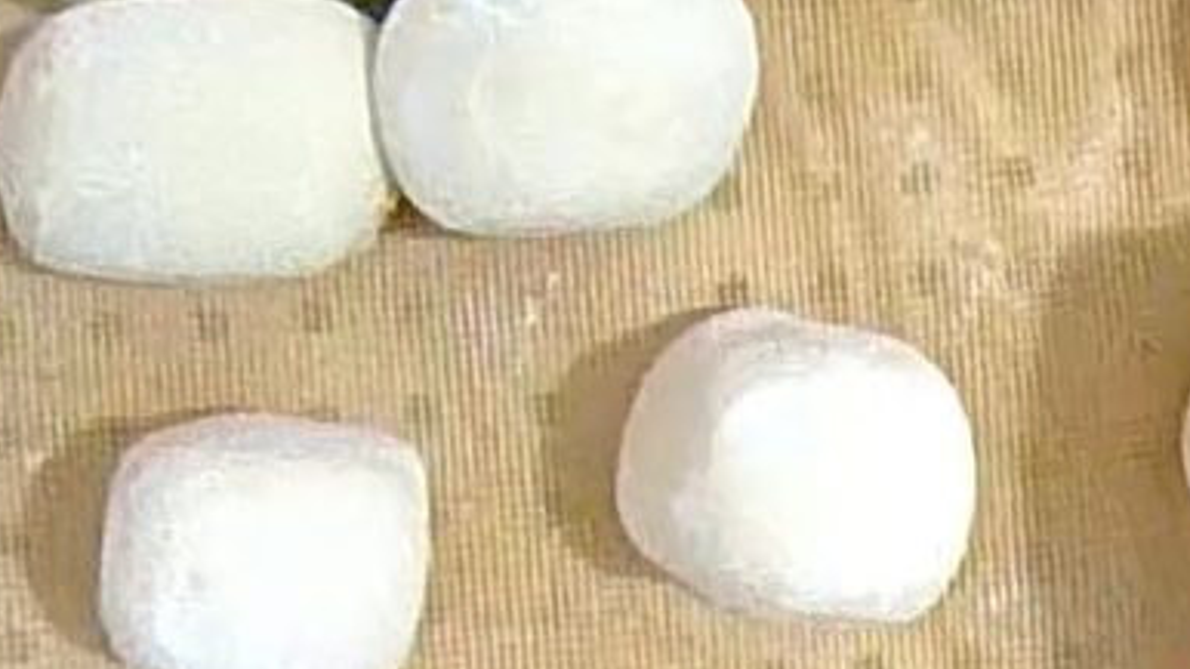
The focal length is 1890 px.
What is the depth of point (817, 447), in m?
0.324
